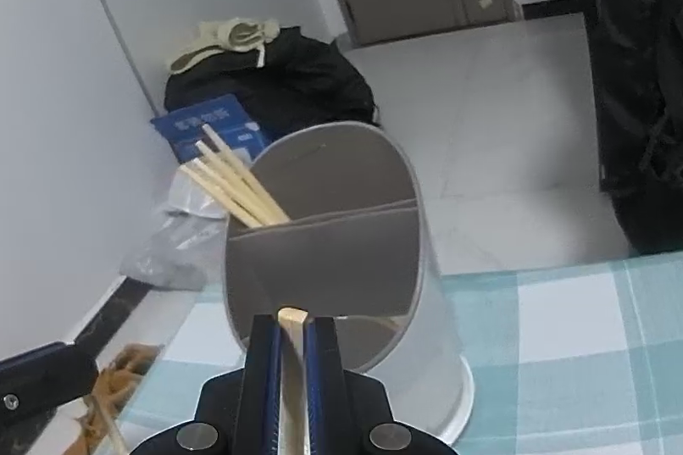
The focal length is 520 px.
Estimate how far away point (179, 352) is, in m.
0.437
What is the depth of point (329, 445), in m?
0.079
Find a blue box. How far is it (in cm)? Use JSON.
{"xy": [226, 116], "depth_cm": 136.5}
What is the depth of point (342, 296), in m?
0.282
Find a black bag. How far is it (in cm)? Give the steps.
Pixel: (306, 81)
Edge pixels: (164, 103), (357, 71)
Span in pixels = sqrt((357 - 164)**2 + (103 - 71)**2) = 196 px
Real span ~ 54.6 cm
Distance = focal length * real span / span in pixels = 520 * 54.6 / 196 = 144.9 cm
